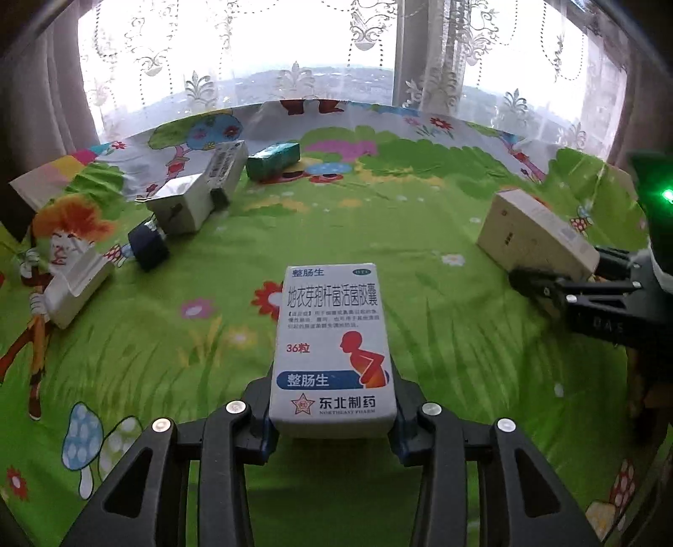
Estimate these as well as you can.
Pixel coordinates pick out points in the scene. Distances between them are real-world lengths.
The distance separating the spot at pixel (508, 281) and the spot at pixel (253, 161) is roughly 27.5 cm.
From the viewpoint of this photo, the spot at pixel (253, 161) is 25.4 cm away.
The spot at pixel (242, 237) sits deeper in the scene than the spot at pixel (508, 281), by 3.2 cm.
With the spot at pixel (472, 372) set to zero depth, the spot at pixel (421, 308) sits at 3.0 cm.
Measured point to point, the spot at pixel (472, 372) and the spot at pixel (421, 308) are 5.0 cm apart.
